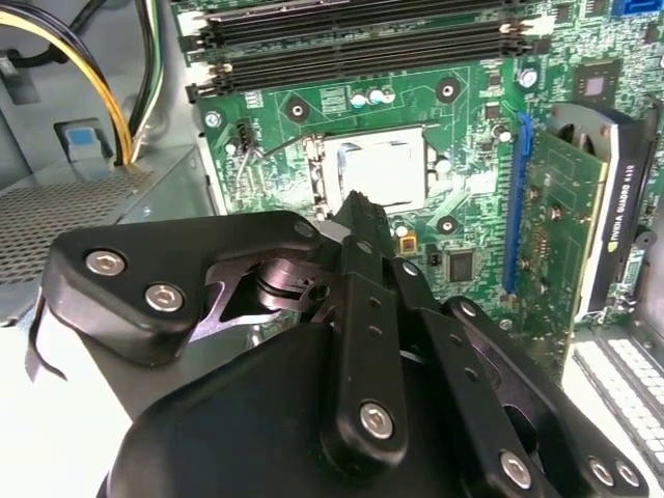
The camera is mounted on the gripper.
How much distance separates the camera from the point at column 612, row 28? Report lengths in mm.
Measured from the camera, the point at column 612, row 28 is 188 millimeters away.
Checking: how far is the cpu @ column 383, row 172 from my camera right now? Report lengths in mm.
From the viewpoint of this photo, the cpu @ column 383, row 172 is 217 millimeters away.
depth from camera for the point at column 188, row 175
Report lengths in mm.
The distance between the lens and the point at column 188, row 175 is 208 millimeters.
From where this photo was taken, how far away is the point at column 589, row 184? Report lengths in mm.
From the viewpoint of this photo, the point at column 589, row 184 is 155 millimeters away.
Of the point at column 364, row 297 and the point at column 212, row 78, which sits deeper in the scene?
Comparing the point at column 212, row 78 and the point at column 364, row 297, the more distant object is the point at column 212, row 78.
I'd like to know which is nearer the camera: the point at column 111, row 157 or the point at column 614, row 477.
Depth-wise, of the point at column 111, row 157 and the point at column 614, row 477, the nearer is the point at column 614, row 477.
